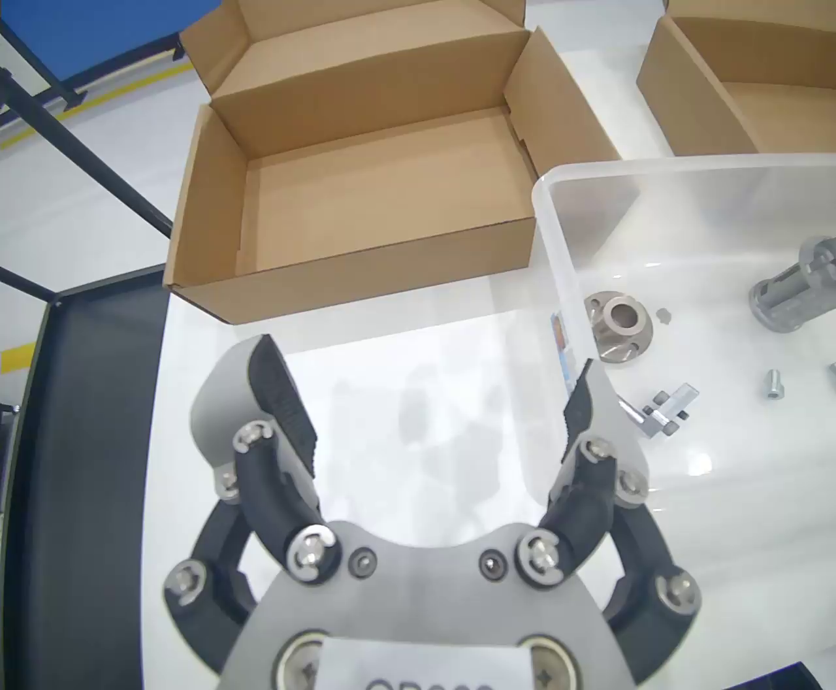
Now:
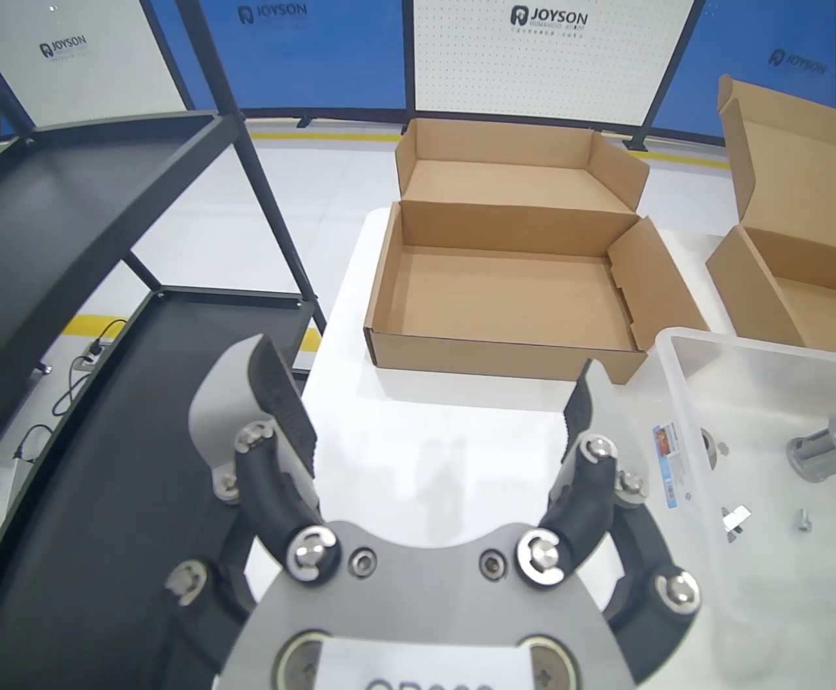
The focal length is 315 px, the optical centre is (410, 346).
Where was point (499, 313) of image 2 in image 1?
[373, 215]
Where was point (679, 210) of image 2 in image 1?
[630, 40]
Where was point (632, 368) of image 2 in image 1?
[530, 242]
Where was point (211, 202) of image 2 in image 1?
hidden
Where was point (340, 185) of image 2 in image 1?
hidden
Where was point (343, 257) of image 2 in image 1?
hidden
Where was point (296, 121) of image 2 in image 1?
[170, 51]
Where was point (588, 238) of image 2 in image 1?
[473, 81]
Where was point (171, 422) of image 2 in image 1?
[108, 431]
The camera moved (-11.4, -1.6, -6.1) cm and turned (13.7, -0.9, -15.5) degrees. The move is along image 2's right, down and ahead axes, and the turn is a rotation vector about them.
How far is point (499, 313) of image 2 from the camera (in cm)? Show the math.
Match in image 1: (373, 215)
Lens distortion: small
With the camera's turn undone = (373, 215) rotated by (-13.7, 0.9, 15.5) degrees = (404, 292)
Disparity in x = 404 − 499 = -95 px
Pixels from centre = 404 − 410 = -6 px
Depth = (focal length × move right − pixels from centre × move ahead) / disparity = (315 × (-11.4) − (-6) × (-6.1)) / (-95) = (-3591 − 36.6) / (-95) = -3627.6 / (-95) = 38.2 cm
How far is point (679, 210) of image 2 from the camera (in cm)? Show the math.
Match in image 1: (630, 40)
Lens distortion: too large to triangulate
Estimated depth ≈ 149.2 cm
